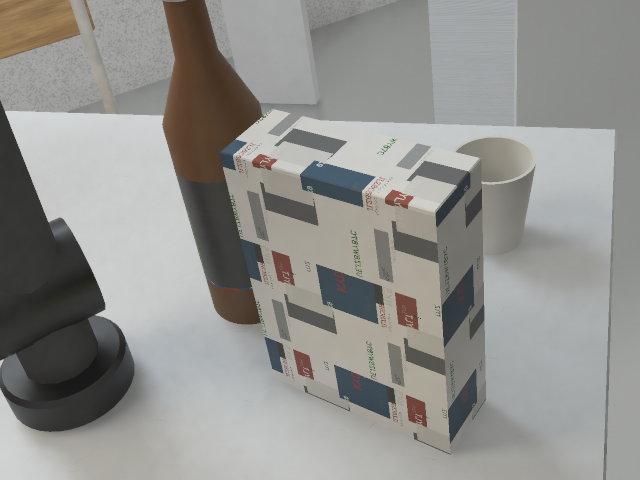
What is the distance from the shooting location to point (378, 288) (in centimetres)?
55.0

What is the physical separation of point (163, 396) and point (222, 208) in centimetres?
16.0

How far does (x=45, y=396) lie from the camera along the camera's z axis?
2.183 ft

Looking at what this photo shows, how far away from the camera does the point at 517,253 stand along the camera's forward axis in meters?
0.77

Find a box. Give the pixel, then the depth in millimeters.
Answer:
[366,270], 546 millimeters

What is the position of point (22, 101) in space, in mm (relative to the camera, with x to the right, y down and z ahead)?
(-1017, -473, 2976)

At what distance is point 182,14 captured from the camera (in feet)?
1.95

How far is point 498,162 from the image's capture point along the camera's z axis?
77.9 centimetres

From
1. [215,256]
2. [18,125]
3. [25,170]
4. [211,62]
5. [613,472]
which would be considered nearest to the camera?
[25,170]

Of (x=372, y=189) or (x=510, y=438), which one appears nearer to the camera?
(x=372, y=189)

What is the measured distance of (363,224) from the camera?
52.1cm

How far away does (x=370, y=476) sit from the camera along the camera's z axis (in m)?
0.61

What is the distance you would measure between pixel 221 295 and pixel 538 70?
2.34m

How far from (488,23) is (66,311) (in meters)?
1.69

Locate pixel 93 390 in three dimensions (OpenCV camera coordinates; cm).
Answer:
(-17.4, 11.5, 66.8)

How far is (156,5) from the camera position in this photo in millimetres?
3001

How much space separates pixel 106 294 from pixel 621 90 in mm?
2256

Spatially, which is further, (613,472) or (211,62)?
(613,472)
